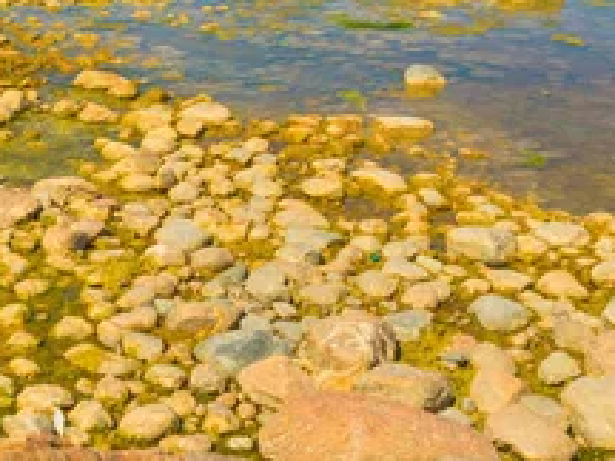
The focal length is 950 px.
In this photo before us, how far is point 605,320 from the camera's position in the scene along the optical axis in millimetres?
5940

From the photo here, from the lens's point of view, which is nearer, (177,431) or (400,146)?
(177,431)

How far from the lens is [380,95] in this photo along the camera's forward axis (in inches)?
411

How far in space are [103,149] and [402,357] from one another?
3.76 m

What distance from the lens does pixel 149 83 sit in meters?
10.2

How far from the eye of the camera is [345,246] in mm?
6563

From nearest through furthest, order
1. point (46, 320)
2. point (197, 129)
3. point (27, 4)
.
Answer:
point (46, 320)
point (197, 129)
point (27, 4)

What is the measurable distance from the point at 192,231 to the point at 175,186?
1008 mm

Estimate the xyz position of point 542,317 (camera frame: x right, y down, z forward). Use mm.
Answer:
(1367, 522, 5953)

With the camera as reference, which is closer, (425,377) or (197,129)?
(425,377)

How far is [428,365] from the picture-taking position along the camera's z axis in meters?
5.39

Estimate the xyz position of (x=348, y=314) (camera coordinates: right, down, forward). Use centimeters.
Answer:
(21, 47, 542)

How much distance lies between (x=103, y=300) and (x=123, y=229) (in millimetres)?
1114

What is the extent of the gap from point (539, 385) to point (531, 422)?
63cm

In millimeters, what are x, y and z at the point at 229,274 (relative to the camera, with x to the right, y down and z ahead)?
(-503, 278, 5967)

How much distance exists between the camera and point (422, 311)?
19.2 feet

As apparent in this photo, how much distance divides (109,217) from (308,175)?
75.3 inches

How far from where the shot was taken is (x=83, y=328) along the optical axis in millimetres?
5263

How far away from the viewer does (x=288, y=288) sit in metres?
5.93

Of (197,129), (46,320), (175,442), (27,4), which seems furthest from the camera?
(27,4)

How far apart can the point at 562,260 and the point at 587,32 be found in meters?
8.03

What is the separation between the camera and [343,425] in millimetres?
4320

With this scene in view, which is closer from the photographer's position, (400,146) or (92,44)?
(400,146)
